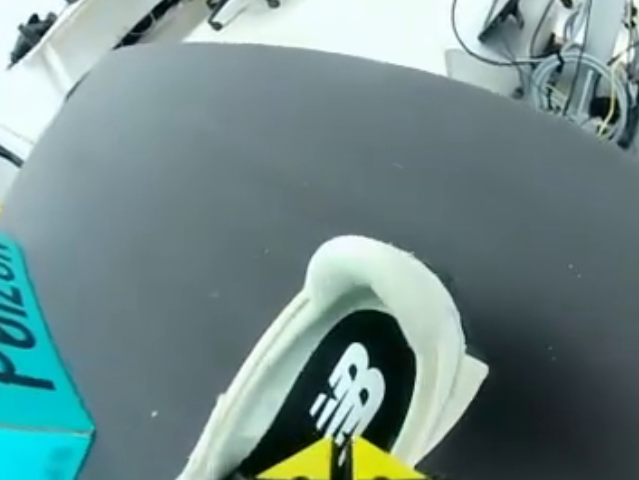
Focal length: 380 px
Q1. how far away is the black insole seen at (355, 388) from the camera in this shot
A1. ~156 millimeters

Q2. Give me the range from the camera to the shoe seen at (257, 404).
A2. ~146 millimeters

Q3. does the point at (326, 178) sit further than 400 millimeters away from the lens
A3. no

Q4. In this picture, how far from the camera is the point at (390, 4)?
A4. ~1568 millimeters

Q5. Which is the more faraway one, the point at (158, 40) or the point at (281, 189)?
A5. the point at (158, 40)

